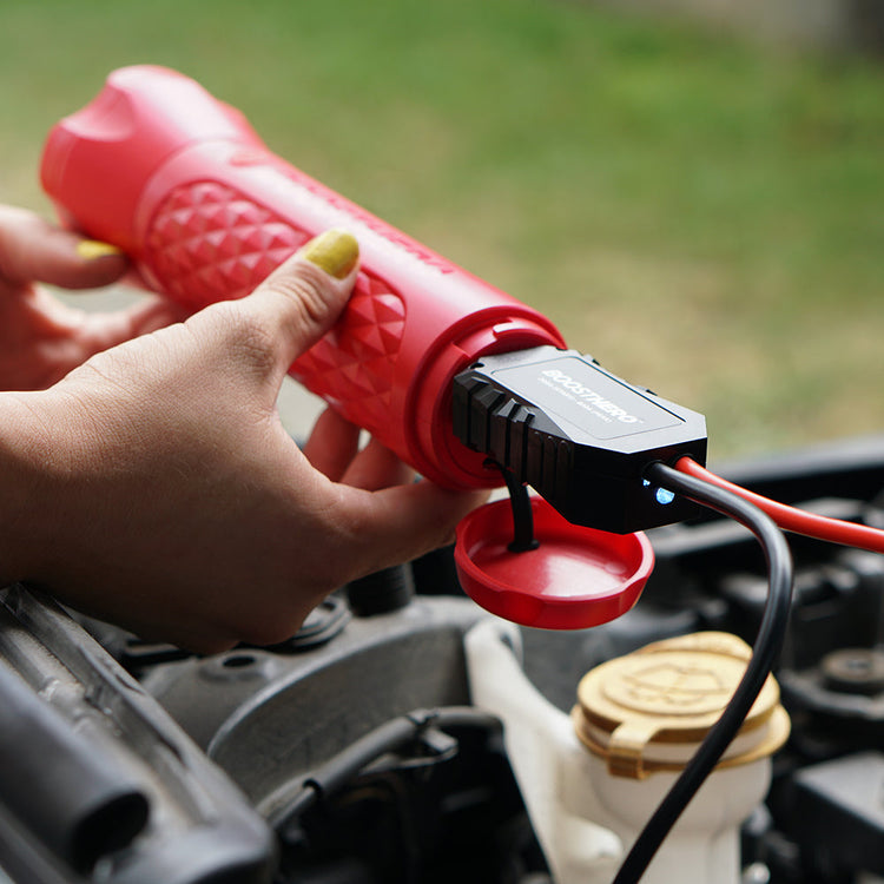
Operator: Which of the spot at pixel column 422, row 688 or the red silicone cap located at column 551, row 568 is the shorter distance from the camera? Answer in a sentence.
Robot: Of the two, the spot at pixel column 422, row 688 and the red silicone cap located at column 551, row 568, the one nearest the camera is the red silicone cap located at column 551, row 568.
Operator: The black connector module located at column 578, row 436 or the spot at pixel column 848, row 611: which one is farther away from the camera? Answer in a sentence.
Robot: Of the two, the black connector module located at column 578, row 436 and the spot at pixel column 848, row 611, the farther is the spot at pixel column 848, row 611.
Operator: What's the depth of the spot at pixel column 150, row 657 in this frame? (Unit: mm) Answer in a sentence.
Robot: Relative to the camera, the spot at pixel column 150, row 657 sits at a depth of 528 mm.
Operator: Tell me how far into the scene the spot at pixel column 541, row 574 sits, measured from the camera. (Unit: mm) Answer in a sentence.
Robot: The range from the camera to the spot at pixel column 541, row 574 is 455 mm.
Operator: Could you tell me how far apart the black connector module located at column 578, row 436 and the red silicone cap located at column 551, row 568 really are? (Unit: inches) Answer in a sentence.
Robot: The black connector module located at column 578, row 436 and the red silicone cap located at column 551, row 568 sit about 2.0 in from each other.
